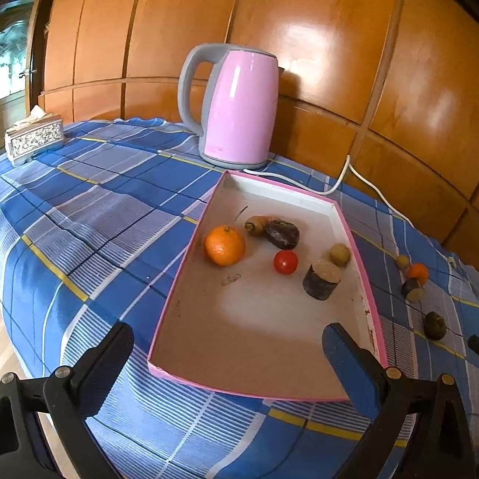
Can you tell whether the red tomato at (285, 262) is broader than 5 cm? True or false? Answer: False.
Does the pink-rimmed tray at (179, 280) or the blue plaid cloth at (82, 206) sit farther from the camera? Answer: The blue plaid cloth.
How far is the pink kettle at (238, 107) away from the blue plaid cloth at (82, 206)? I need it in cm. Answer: ~29 cm.
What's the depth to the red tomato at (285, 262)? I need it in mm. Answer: ~214 mm.
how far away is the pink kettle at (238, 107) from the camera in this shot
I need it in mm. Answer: ~322 mm.
